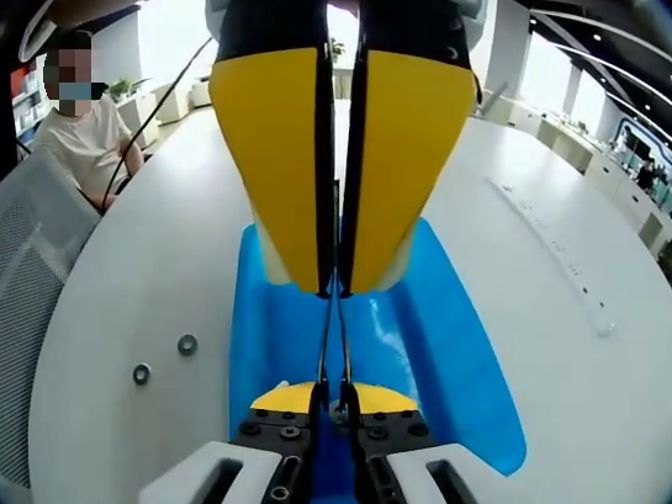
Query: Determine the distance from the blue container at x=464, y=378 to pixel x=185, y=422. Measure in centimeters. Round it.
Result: roughly 16cm
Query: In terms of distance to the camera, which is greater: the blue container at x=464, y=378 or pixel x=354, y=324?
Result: Probably pixel x=354, y=324.
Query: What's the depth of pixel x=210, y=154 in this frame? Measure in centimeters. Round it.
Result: Close to 37cm.
